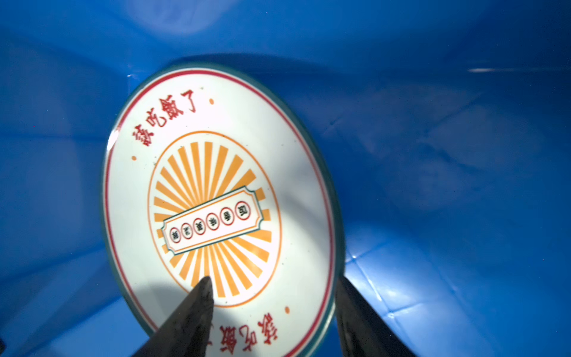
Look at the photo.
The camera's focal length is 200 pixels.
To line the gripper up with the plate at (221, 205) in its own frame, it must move 0.7cm up.
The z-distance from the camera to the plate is 13.9cm.
